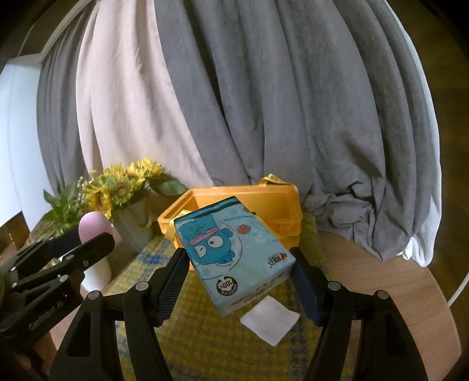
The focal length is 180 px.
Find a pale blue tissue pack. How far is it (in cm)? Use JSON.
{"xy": [234, 252], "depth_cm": 9.6}
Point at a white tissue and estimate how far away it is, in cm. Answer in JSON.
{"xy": [271, 321], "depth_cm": 25.0}
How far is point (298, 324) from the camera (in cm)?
24.0
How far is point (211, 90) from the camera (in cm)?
37.8
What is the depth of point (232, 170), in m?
0.487
